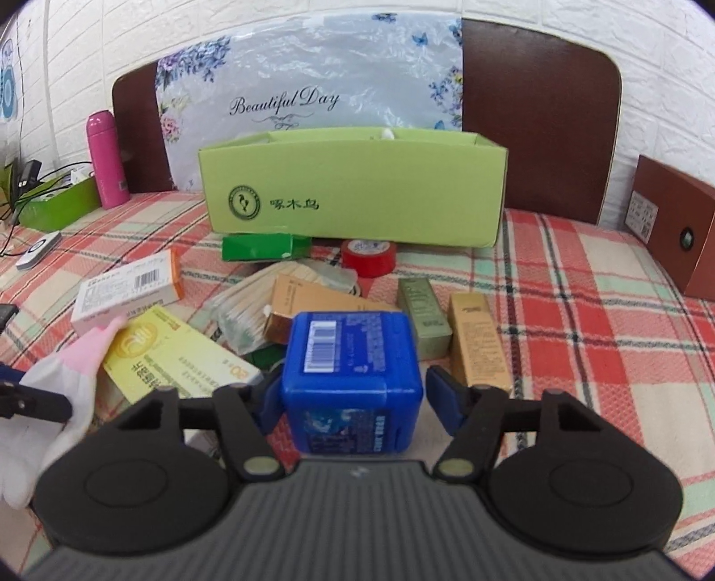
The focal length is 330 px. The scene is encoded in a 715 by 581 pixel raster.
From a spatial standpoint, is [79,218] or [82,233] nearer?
[82,233]

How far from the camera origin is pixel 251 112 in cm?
41.4

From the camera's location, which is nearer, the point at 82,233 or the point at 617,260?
the point at 617,260

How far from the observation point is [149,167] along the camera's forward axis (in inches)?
20.41

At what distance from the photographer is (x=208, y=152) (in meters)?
0.271

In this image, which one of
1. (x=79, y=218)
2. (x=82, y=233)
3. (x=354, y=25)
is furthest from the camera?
(x=79, y=218)

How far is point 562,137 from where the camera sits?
0.325m

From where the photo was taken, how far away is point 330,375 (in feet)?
0.421

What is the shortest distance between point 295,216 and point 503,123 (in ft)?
0.905

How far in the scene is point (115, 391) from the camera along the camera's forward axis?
0.173 m

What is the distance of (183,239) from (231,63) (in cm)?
27.2

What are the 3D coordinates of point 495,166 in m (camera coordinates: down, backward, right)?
(-0.097, -0.234, 0.109)

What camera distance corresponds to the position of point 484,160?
9.21 inches

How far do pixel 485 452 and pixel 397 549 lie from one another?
0.032 meters

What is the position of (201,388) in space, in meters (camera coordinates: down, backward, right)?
(0.053, -0.158, -0.084)

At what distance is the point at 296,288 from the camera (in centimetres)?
18.4

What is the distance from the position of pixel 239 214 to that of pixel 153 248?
0.421 feet

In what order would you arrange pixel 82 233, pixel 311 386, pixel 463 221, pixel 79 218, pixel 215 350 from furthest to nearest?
1. pixel 79 218
2. pixel 82 233
3. pixel 463 221
4. pixel 215 350
5. pixel 311 386

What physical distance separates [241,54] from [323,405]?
474 mm

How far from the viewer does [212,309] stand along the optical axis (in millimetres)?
194

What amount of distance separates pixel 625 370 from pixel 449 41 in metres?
0.383

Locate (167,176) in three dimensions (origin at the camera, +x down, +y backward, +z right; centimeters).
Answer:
(-21.0, -51.8, -35.2)

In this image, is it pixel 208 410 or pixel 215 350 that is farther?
pixel 215 350
